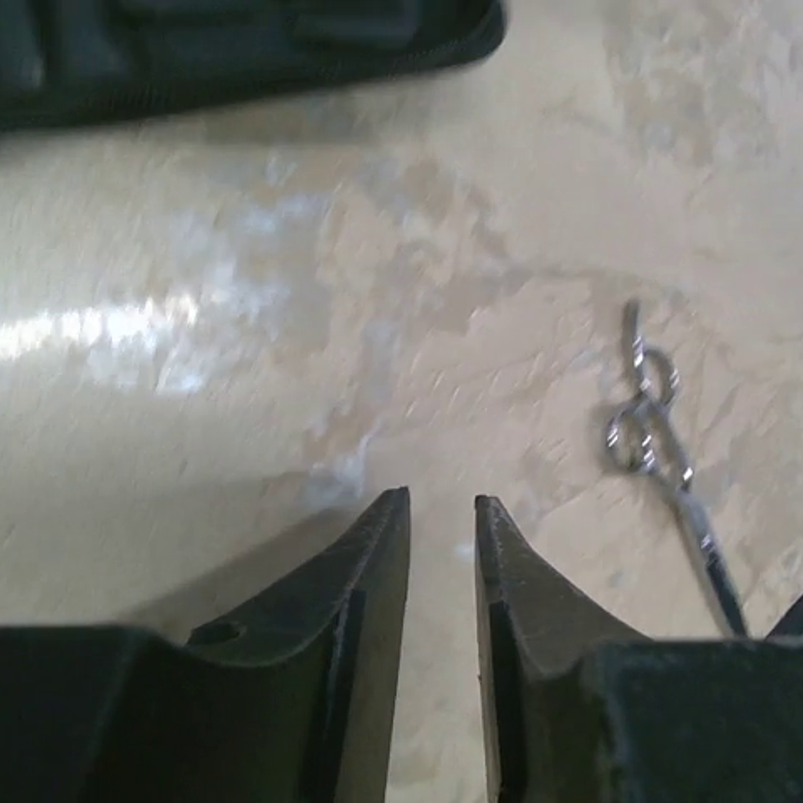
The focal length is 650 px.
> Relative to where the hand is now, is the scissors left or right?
right
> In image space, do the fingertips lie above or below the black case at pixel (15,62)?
below
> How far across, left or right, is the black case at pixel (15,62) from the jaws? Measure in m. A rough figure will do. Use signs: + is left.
+0.07
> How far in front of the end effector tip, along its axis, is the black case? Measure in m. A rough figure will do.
0.04
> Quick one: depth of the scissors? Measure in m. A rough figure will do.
0.24
